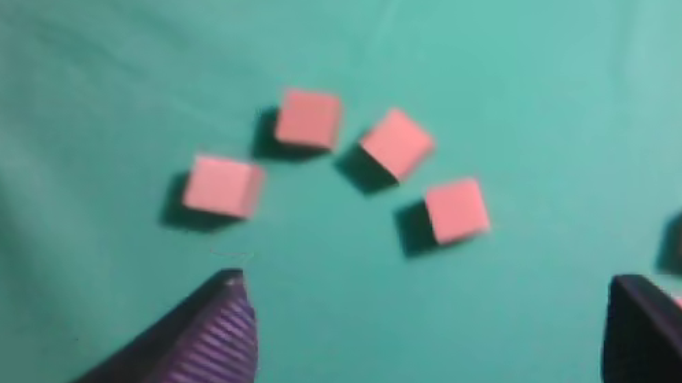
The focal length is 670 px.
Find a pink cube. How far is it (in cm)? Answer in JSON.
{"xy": [224, 187], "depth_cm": 36.9}
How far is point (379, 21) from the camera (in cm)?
42.7
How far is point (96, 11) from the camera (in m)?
0.437
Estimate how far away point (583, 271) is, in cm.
38.7
